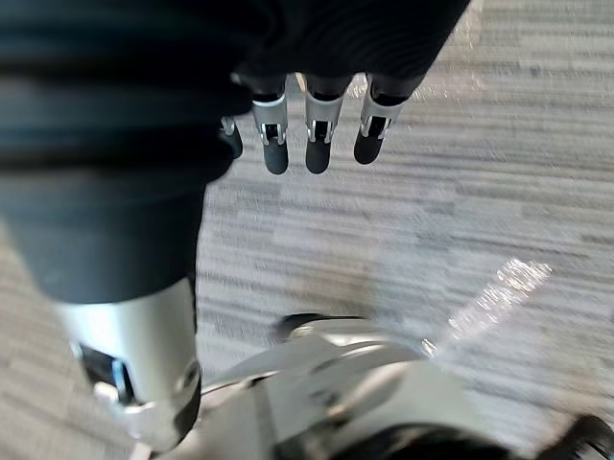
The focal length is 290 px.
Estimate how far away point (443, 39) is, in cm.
8.0
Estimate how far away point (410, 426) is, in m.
0.161
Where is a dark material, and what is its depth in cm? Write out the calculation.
Location: (367, 148)
Opposite edges: (355, 146), (378, 153)
Apparent size = sqrt((378 - 355)^2 + (153 - 146)^2) = 24 px
Real size ≈ 1.4 cm
Distance from the camera = focal length * real size / apparent size = 290 * 1.4 / 24 = 16.9 cm
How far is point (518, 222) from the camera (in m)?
0.535
